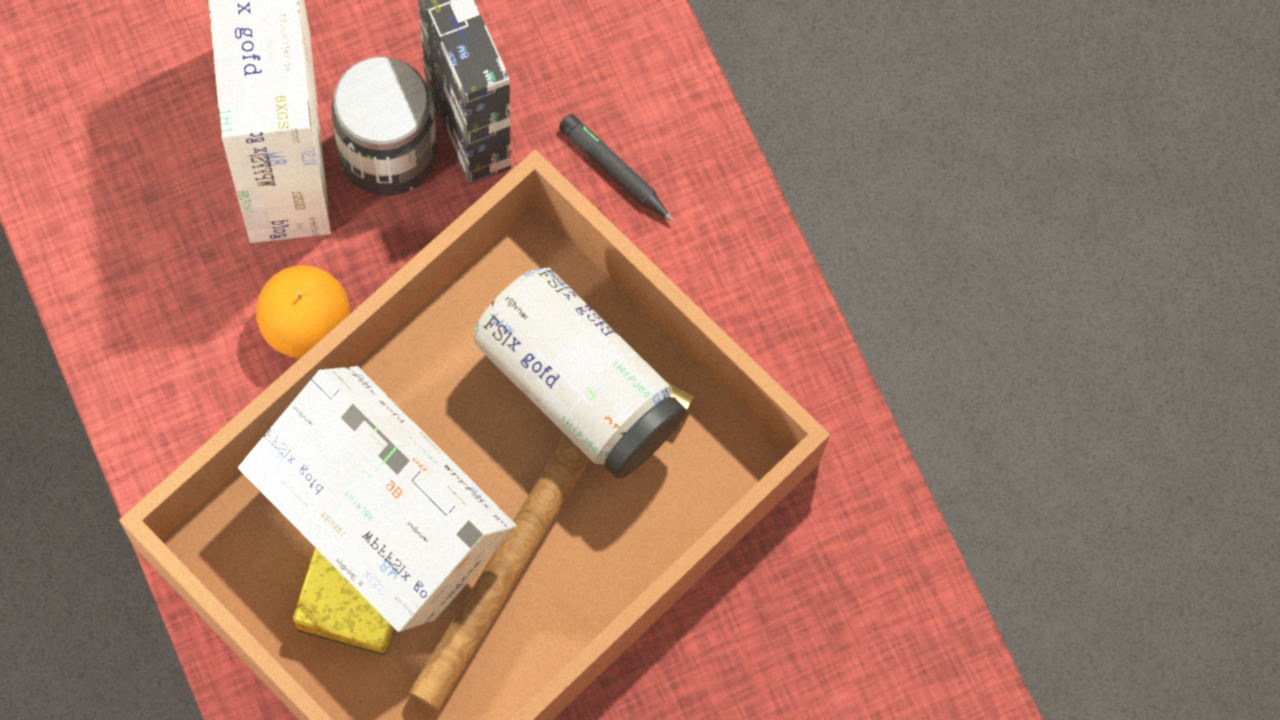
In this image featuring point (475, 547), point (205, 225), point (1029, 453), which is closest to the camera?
point (475, 547)

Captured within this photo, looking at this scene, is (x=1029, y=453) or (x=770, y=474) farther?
(x=1029, y=453)

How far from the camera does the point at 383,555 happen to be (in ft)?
6.325

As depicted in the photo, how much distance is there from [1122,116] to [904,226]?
0.253 meters

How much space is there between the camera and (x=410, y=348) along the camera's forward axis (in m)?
2.074

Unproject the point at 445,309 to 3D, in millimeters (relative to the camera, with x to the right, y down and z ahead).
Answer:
(-144, -37, 2084)

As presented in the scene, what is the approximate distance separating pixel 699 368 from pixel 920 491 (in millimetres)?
185

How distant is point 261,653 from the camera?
6.323 ft

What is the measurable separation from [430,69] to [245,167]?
0.188 metres

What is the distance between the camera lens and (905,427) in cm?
270.6

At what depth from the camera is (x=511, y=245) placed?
2102 mm

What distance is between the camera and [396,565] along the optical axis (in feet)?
6.315

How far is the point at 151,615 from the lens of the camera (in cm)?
262.2

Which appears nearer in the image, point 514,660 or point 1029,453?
point 514,660

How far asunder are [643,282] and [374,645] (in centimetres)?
32.4

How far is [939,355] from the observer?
2730mm

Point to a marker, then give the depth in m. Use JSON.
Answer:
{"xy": [612, 165], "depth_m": 2.111}

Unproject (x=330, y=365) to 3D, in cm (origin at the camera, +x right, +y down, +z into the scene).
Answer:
(-22.2, 0.4, 202.1)
